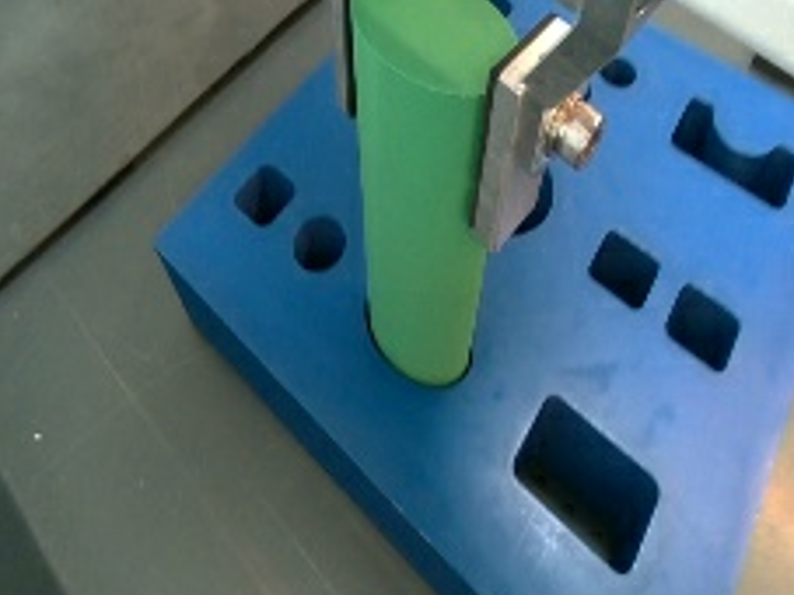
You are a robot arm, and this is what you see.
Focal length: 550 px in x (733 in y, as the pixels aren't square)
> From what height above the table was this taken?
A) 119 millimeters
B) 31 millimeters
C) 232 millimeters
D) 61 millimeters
C)
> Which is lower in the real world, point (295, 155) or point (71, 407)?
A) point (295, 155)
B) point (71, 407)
B)
